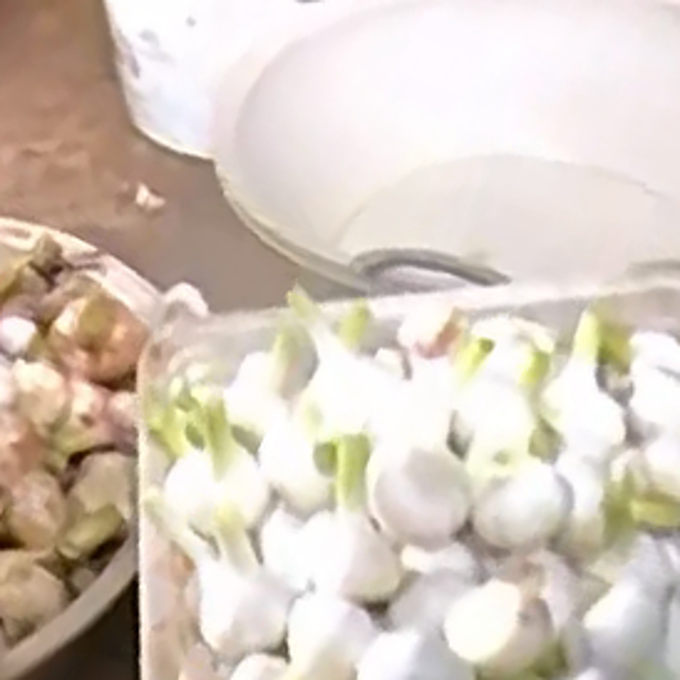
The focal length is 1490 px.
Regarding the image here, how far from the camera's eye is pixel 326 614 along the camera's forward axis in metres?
0.691

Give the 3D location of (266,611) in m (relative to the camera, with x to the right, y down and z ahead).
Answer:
(-0.035, 0.131, 0.708)

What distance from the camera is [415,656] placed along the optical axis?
64.0 cm

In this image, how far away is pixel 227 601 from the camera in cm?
71.0

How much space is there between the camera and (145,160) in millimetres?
1606

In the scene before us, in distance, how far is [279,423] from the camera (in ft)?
2.774

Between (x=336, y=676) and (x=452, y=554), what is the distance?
93mm

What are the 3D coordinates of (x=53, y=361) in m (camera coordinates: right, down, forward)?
(-0.211, 0.015, 1.092)

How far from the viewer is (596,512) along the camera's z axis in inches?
29.27

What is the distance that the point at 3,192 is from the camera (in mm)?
1670

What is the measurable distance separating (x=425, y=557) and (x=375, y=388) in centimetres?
14.9

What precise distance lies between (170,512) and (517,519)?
0.184m

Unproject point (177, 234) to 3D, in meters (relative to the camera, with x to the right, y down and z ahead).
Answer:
(-0.166, -0.106, 1.530)

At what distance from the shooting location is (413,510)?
2.275 ft

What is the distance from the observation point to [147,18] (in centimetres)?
153.3

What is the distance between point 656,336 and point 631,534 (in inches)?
6.94
